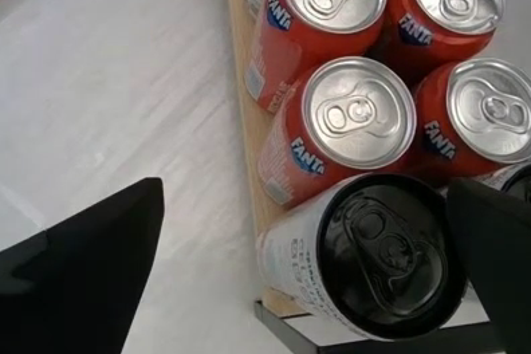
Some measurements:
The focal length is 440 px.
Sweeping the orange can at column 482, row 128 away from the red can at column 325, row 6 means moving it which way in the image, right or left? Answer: Right.
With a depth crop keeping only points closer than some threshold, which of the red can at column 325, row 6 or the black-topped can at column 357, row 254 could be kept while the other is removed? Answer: The black-topped can.
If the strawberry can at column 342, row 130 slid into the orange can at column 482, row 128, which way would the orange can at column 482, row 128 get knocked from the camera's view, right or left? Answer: Right.
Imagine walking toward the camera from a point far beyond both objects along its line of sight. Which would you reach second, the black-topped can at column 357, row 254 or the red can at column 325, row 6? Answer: The black-topped can.
